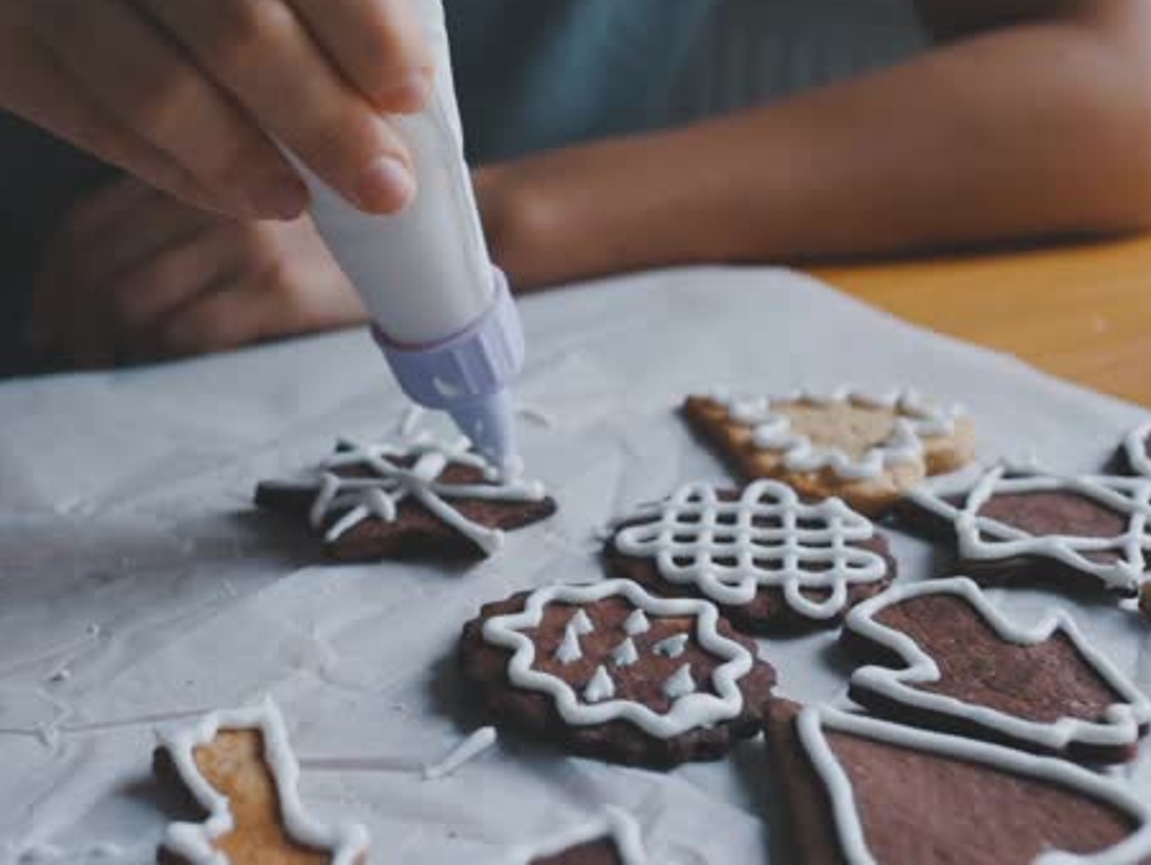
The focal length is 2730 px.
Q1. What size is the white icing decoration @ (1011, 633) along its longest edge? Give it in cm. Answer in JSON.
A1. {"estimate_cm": 6.6}

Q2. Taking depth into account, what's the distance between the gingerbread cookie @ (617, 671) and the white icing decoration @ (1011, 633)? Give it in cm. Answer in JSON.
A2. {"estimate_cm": 8.6}

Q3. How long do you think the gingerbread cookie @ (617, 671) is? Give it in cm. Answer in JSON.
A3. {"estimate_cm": 6.6}

